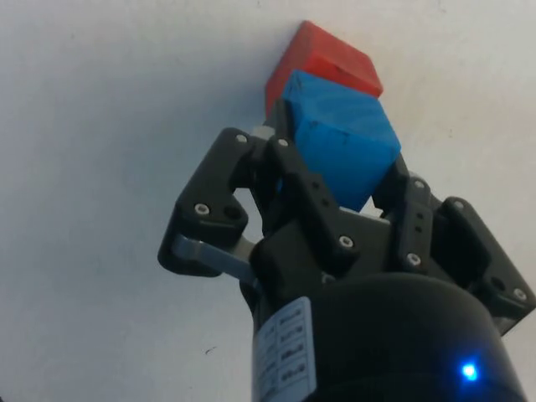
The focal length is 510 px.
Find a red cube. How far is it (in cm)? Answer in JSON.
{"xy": [326, 69], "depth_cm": 27.7}
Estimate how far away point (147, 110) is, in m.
0.344
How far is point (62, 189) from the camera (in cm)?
38.1
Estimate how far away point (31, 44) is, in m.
0.314
